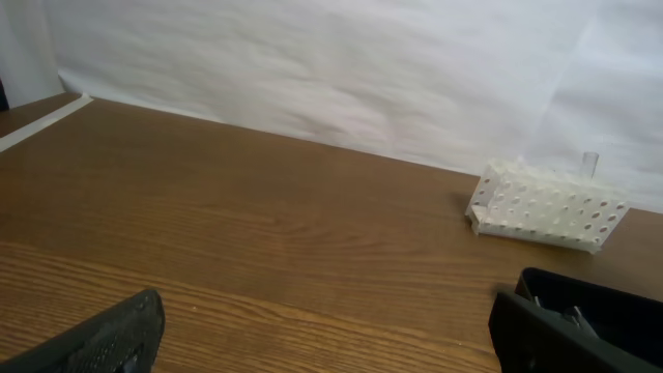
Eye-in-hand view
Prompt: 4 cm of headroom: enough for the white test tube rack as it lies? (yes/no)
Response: no

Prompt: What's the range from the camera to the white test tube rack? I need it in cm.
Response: 44.0

